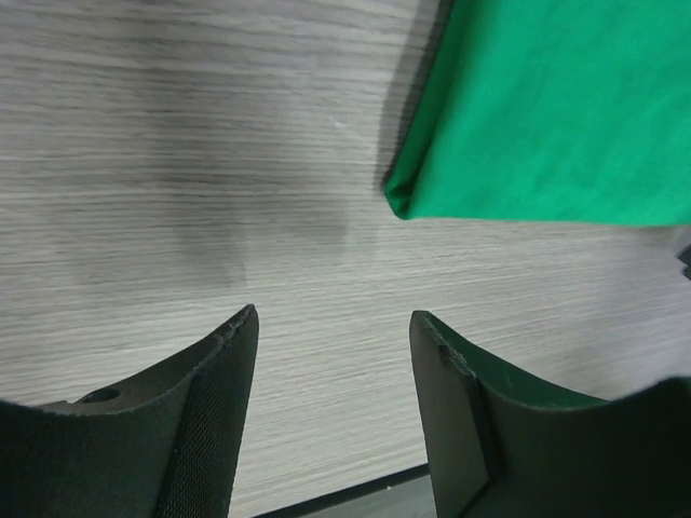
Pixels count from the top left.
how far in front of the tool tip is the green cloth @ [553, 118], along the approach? 5.7 centimetres
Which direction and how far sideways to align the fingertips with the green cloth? right: 8.0 centimetres
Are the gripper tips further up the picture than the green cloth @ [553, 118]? no
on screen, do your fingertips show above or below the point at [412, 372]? above
